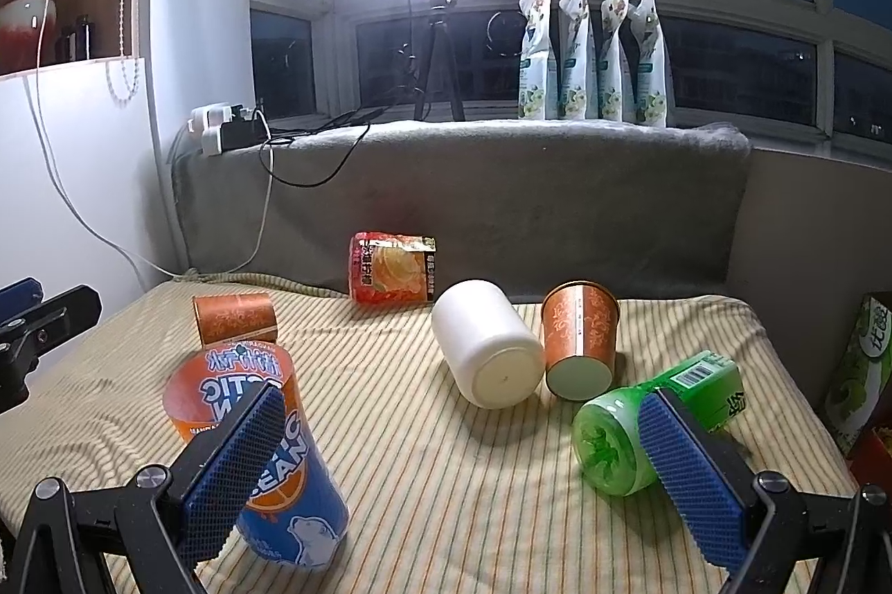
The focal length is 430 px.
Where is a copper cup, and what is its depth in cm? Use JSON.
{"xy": [223, 318], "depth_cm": 37.6}
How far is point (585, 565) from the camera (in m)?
0.19
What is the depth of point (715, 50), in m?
1.00
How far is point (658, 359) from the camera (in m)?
0.35
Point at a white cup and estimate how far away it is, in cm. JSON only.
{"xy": [496, 359], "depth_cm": 29.8}
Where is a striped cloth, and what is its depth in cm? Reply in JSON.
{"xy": [485, 590], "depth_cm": 17.9}
